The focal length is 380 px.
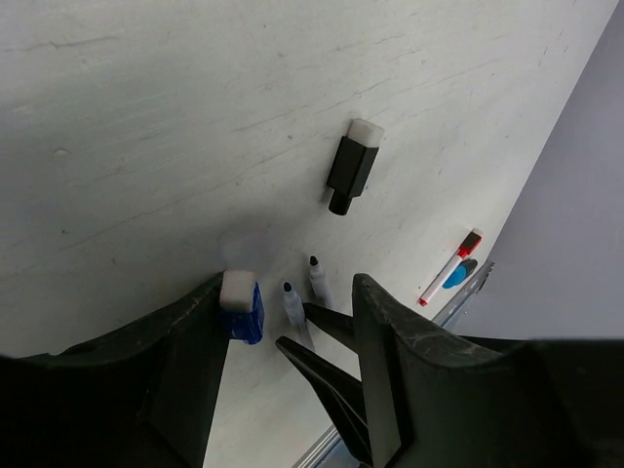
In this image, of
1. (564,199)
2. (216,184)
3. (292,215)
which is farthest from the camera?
(564,199)

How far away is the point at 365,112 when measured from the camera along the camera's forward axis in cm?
16.2

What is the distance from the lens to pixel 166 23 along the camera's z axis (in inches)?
3.39

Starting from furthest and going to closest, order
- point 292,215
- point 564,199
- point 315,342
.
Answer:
1. point 564,199
2. point 315,342
3. point 292,215

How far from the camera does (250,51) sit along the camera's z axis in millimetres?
106

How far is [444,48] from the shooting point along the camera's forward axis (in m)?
0.182

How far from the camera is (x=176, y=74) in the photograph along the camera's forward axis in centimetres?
9.4

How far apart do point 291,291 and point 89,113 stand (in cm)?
12.6

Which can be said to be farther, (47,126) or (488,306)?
(488,306)

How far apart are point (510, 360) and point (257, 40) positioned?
0.101 m

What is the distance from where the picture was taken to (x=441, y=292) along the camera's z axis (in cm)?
49.8

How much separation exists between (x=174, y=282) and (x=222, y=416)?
0.403 feet

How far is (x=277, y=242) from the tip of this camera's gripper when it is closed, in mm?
22

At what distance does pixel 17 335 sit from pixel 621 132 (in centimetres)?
61.8

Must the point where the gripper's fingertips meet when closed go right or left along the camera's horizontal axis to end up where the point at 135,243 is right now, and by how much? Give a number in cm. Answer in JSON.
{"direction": "left", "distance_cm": 4.4}

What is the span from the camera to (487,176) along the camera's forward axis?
1.195 feet

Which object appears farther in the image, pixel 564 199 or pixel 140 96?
pixel 564 199

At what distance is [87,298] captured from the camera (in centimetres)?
10.9

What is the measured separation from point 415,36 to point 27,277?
16.3 cm

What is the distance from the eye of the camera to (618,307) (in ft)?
1.895

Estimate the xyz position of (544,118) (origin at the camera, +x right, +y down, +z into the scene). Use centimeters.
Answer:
(26.3, -13.1, 41.6)

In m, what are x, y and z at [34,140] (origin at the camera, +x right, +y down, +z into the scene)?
(-0.057, -0.020, 0.079)

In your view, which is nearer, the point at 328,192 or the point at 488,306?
the point at 328,192

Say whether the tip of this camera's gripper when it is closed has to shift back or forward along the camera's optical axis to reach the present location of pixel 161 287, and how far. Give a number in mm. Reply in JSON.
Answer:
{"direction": "back", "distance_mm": 21}

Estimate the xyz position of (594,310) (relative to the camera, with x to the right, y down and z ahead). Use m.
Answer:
(0.464, 0.117, 0.606)

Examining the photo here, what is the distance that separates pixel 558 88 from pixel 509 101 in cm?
14.4

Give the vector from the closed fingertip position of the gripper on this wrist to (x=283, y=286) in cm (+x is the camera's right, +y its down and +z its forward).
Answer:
(-0.5, 0.7, 3.9)
